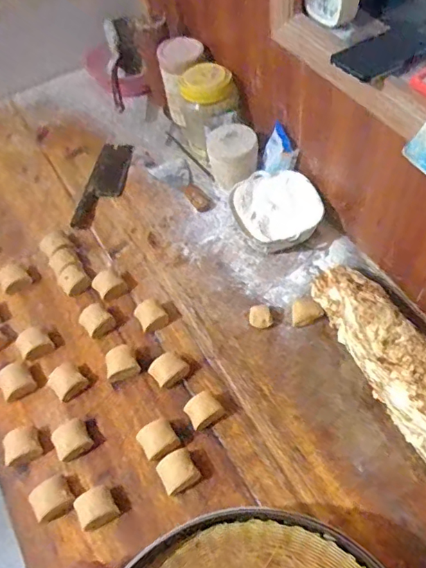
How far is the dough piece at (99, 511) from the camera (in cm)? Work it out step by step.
Endpoints: (77, 517), (114, 499)
Actual span ~ 6.5 cm
Span in pixels = sqrt((114 - 77)**2 + (517 - 499)**2) = 41 px
Focal length ~ 470 px
Distance from the camera = focal length * actual span / span in pixels = 470 * 6.5 / 41 = 74.5 cm
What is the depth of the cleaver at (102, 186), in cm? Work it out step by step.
Endpoints: (122, 144), (86, 228)
Actual span ~ 22.3 cm
Span in pixels = sqrt((122 - 86)**2 + (228 - 144)**2) = 91 px
Distance from the camera = focal length * actual span / span in pixels = 470 * 22.3 / 91 = 115.2 cm
